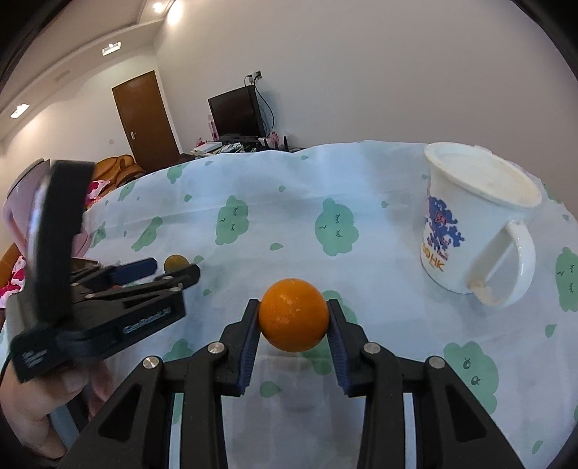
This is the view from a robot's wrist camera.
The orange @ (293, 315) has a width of 0.034 metres.
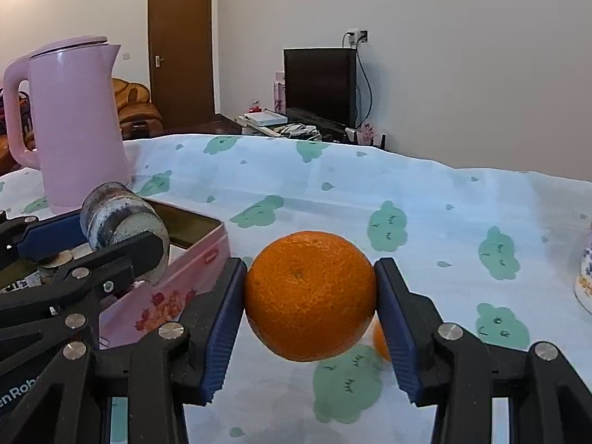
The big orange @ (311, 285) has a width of 0.043 metres.
